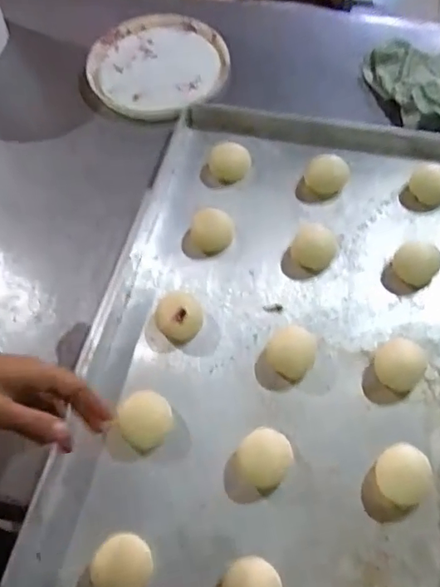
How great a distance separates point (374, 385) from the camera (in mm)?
566

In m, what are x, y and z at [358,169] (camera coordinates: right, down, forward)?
(0.197, -0.174, 0.734)

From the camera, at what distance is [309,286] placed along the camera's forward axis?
0.644 meters

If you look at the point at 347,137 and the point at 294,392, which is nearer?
the point at 294,392

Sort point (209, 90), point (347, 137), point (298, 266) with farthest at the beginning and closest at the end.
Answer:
point (209, 90) > point (347, 137) > point (298, 266)

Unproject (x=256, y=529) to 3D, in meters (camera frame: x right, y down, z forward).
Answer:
(0.037, 0.242, 0.501)

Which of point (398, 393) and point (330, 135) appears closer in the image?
point (398, 393)

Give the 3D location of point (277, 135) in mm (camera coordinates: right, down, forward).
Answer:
(85, -229, 766)

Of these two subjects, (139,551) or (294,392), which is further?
(294,392)

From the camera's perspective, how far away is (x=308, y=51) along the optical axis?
0.927 m

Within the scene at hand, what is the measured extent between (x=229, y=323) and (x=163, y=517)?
233 mm

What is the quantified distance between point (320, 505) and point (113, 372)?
0.932 ft

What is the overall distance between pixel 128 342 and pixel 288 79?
599 mm

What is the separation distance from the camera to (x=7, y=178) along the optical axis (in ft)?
2.674

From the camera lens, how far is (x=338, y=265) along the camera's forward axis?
2.143 feet

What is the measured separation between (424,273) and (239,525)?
36.9 centimetres

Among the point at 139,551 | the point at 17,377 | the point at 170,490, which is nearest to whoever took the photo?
the point at 17,377

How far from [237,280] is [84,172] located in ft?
1.069

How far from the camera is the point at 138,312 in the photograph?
0.650m

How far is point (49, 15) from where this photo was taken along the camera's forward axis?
0.902m

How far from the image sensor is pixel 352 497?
50.3 centimetres

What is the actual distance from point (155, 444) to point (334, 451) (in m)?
0.192

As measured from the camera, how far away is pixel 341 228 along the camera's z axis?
68.3 cm
